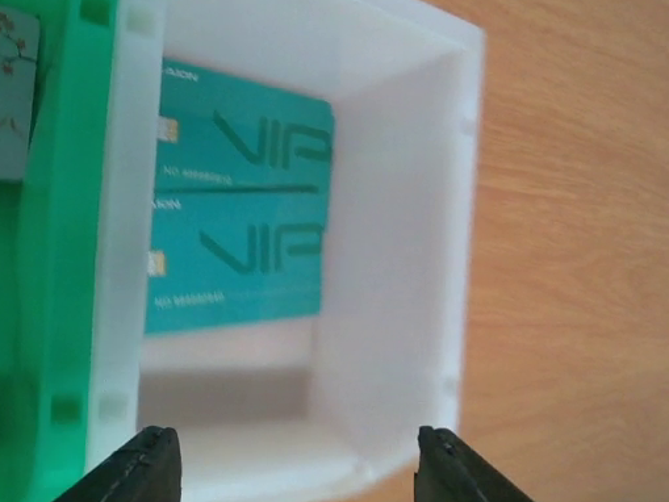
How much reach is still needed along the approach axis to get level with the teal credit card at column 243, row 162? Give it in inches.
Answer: about 5.3 in
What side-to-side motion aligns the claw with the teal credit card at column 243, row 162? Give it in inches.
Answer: left 0.9 in
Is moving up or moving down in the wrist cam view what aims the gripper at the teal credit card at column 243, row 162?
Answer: up
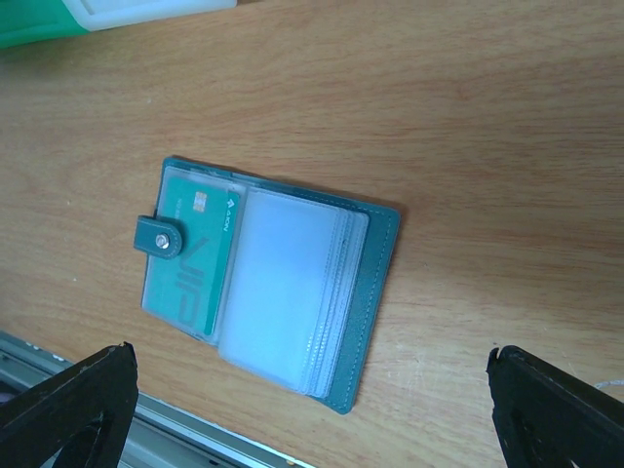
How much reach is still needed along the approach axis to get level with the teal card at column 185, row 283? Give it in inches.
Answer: about 4.7 in
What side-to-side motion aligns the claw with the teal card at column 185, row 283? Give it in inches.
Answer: left 3.0 in
